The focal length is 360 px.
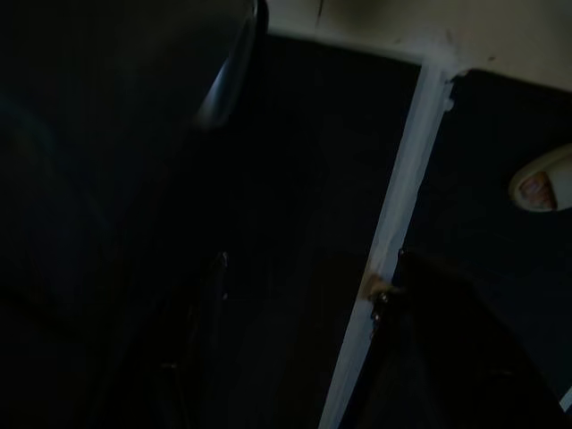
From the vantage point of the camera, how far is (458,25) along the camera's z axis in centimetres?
54.8

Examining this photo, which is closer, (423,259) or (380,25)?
(423,259)

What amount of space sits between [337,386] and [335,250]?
0.292 meters

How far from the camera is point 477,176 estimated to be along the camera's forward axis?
0.566 m

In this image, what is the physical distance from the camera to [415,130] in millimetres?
568

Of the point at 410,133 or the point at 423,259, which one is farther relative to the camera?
the point at 410,133

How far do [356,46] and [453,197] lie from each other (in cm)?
28.2

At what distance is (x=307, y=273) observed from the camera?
2.064ft

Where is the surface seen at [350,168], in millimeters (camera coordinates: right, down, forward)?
(104, -66, 581)

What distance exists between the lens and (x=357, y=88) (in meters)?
0.560

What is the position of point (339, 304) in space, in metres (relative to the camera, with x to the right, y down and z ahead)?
(0.094, 0.168, 0.643)

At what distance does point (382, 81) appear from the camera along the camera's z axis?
55.7 centimetres

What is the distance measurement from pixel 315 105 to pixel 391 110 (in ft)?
0.388

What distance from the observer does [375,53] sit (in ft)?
1.811

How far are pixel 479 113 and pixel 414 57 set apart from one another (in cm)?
13.1

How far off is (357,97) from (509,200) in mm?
291

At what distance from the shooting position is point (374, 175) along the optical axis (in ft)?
1.907

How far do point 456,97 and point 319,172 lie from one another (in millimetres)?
238

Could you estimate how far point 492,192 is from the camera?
570mm

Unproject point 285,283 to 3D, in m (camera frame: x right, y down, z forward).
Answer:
(-0.001, 0.130, 0.636)
